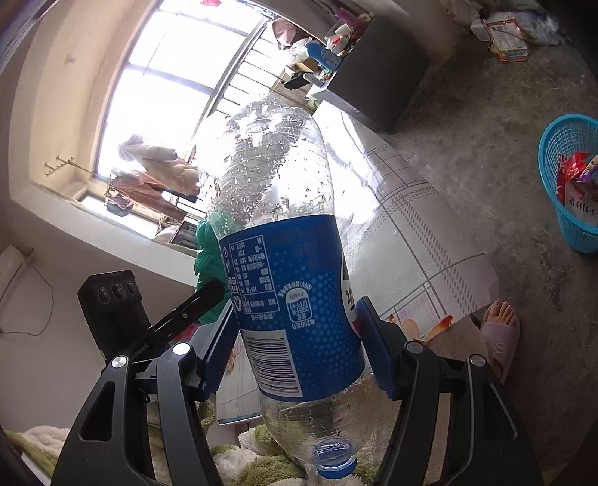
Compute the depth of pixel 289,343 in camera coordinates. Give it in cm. about 8.9cm
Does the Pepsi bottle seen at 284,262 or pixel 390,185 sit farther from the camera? pixel 390,185
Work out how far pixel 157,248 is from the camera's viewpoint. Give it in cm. about 149.1cm
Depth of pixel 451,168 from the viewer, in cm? about 63.6cm
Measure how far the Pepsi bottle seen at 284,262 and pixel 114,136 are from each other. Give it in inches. about 124.5in
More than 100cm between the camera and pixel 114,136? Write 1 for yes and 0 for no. 1
